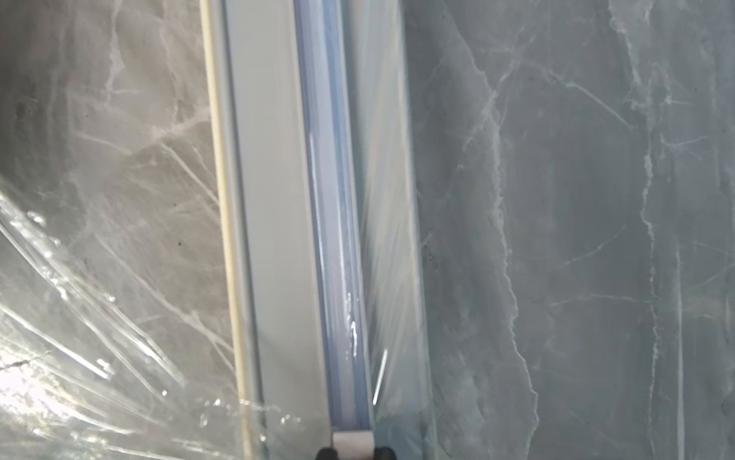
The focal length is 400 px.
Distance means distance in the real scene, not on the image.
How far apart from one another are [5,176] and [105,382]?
75mm

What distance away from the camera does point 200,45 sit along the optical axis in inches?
5.94

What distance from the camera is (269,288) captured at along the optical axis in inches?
3.77

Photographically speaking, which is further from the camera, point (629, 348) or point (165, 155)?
point (629, 348)

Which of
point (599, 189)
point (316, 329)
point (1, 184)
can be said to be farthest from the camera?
point (599, 189)

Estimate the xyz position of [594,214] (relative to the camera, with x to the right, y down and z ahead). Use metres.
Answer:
(0.113, -0.007, 0.201)

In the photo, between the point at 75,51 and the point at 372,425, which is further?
the point at 75,51

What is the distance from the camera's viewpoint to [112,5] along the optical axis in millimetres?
143

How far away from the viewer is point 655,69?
0.21 metres

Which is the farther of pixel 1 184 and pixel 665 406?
pixel 665 406

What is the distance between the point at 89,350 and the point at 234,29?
0.12 metres

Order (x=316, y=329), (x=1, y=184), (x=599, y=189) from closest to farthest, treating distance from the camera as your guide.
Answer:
1. (x=316, y=329)
2. (x=1, y=184)
3. (x=599, y=189)

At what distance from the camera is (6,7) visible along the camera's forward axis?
5.26 inches

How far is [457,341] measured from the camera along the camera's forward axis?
18.1 cm

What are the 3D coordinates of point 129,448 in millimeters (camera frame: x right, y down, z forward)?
(-90, 77, 144)

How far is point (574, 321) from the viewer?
199mm

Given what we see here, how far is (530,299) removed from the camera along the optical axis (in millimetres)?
191

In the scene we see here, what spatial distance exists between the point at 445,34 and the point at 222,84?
4.69 inches

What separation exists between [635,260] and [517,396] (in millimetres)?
91

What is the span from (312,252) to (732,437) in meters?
0.28

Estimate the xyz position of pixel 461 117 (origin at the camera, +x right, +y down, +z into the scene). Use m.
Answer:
(0.042, -0.047, 0.181)

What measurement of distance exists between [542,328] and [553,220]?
0.161ft

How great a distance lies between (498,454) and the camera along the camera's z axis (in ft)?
0.61
